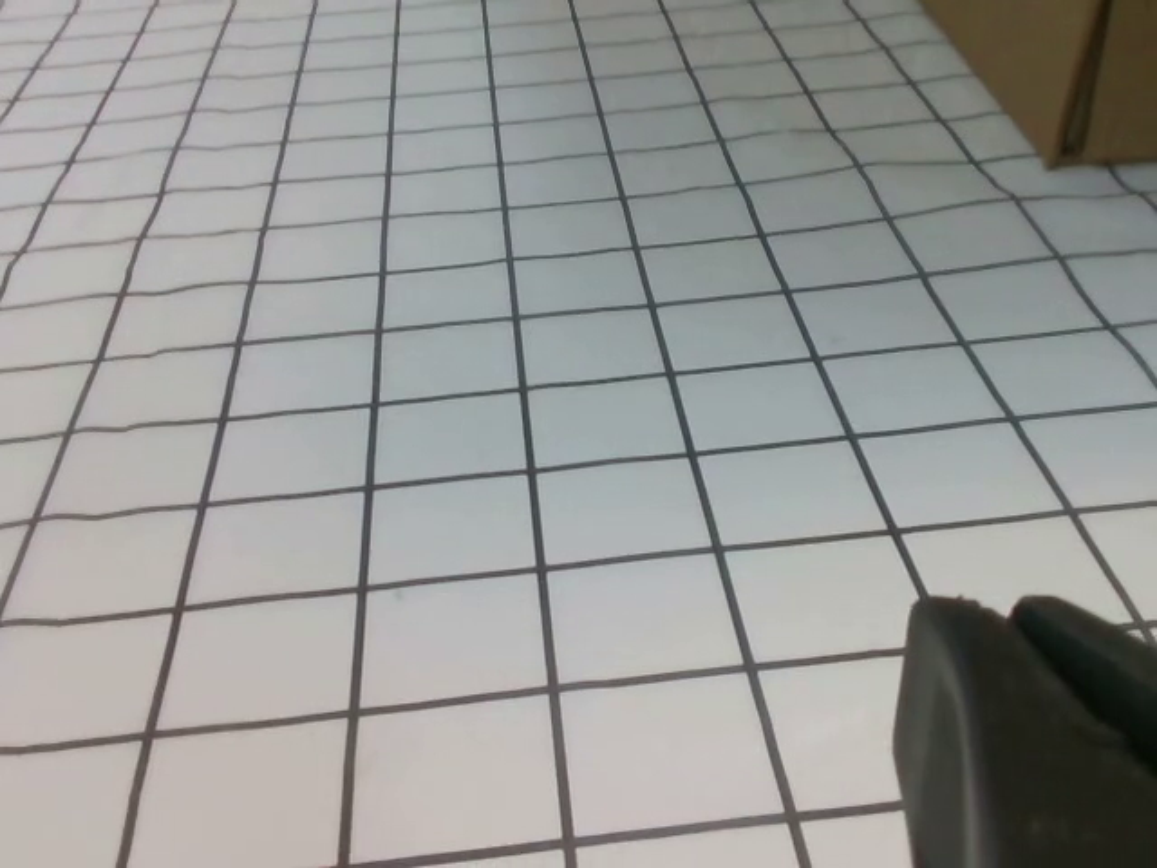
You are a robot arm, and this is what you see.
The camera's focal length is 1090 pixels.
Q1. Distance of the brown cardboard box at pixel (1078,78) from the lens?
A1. Around 42.4 cm

